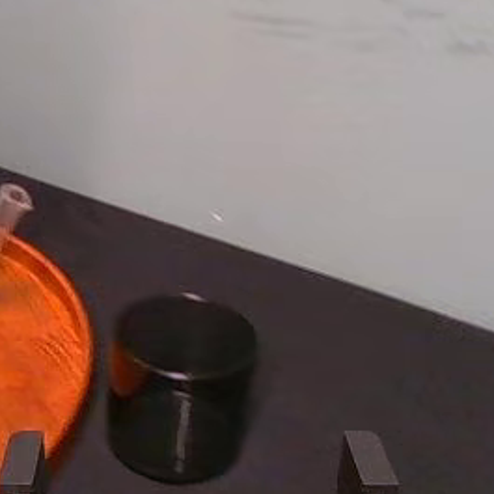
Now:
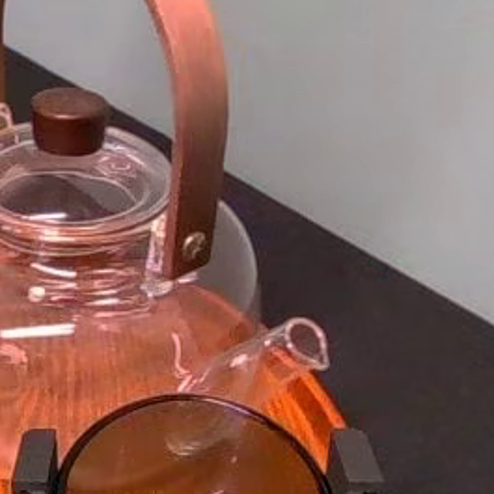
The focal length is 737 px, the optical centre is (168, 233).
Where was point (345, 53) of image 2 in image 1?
[38, 56]
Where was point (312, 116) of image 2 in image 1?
[23, 104]
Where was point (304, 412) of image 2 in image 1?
[36, 275]
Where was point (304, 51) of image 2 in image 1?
[10, 58]
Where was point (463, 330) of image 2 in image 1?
[139, 225]
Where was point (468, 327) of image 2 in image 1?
[142, 223]
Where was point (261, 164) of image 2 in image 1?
out of view
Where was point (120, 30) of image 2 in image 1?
out of view
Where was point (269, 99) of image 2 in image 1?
out of view
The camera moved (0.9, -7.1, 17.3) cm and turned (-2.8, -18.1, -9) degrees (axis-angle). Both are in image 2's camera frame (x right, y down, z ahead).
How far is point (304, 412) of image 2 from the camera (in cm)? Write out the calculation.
Match in image 1: (36, 275)
Lens distortion: small
With the camera's turn undone = (36, 275) rotated by (2.8, 18.1, 9) degrees = (268, 236)
Disparity in y = 236 - 412 = -176 px
Pixels from centre = 236 - 233 = 3 px
Depth = (focal length * move down - pixels from centre * move ahead) / disparity = (737 * (-7.1) - 3 * 17.3) / (-176) = (-5232.7 - 51.9) / (-176) = -5284.6 / (-176) = 30.0 cm
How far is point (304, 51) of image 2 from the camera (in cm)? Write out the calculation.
Match in image 1: (10, 58)
Lens distortion: small
With the camera's turn undone = (10, 58) rotated by (2.8, 18.1, 9) degrees = (276, 17)
Disparity in y = 17 - 51 = -34 px
Pixels from centre = 17 - 233 = -216 px
Depth = (focal length * move down - pixels from centre * move ahead) / disparity = (737 * (-7.1) - (-216) * 17.3) / (-34) = (-5232.7 - (-3736.8)) / (-34) = -1495.9 / (-34) = 44.0 cm
